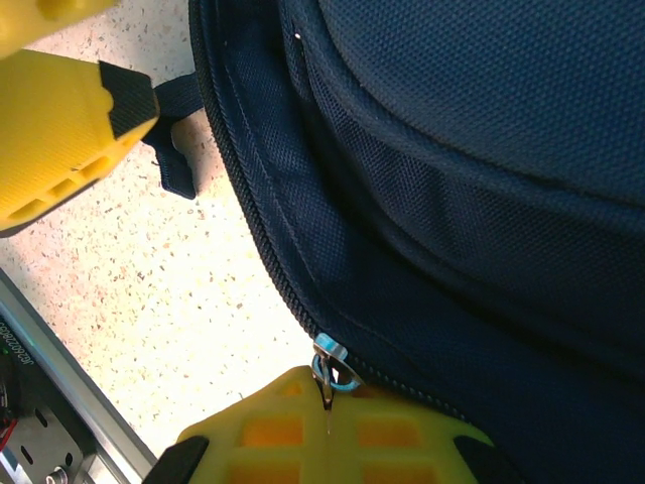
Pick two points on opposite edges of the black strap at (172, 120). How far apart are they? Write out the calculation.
True size ≈ 5.1 cm
Opposite edges: (167, 190), (176, 77)
Size in the image = √((176 - 167)² + (190 - 77)²) = 113 px
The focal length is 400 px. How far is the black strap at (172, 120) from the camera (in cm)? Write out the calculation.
Depth = focal length · true size / size in the image = 400 · 5.1 / 113 = 18.1 cm
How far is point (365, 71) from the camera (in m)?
0.074
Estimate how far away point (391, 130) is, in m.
0.077
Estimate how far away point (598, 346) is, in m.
0.086
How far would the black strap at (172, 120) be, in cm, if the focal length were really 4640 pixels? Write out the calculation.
Depth = focal length · true size / size in the image = 4640 · 5.1 / 113 = 209.4 cm
